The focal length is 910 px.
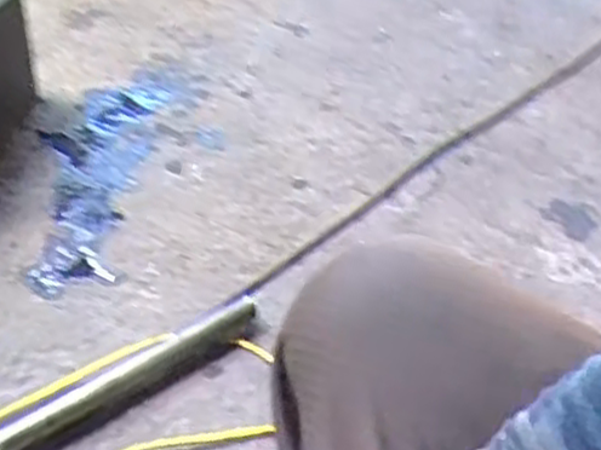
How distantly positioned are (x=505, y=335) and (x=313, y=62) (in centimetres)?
96.4

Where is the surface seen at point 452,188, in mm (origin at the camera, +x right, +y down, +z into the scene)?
(188, -47, 1160)

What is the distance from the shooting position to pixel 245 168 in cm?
115.8

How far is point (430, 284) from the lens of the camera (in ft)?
1.449

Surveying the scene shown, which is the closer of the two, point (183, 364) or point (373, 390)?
point (373, 390)

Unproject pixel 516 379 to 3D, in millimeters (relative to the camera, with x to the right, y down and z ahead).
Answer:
(93, 67, 410)

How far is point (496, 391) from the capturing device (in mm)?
409

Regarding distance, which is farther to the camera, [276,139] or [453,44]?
[453,44]

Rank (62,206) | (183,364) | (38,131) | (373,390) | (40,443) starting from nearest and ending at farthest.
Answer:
(373,390) < (40,443) < (183,364) < (62,206) < (38,131)

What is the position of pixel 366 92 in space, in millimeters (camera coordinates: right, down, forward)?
(91, -185, 1273)

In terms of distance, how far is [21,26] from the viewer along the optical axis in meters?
1.177

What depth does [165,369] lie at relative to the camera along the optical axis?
90.5 centimetres

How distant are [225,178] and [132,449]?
16.28 inches

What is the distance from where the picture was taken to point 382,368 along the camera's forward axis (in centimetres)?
42.0

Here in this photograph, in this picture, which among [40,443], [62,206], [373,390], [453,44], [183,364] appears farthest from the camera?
[453,44]

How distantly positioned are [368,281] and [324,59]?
37.52 inches

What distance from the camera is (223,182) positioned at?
3.765 ft

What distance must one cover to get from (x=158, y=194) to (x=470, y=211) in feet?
1.249

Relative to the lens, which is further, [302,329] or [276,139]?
[276,139]

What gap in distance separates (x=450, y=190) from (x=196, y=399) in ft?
1.457

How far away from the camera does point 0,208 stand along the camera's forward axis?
3.475 ft

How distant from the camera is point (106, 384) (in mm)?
856

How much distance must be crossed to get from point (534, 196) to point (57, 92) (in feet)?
2.139
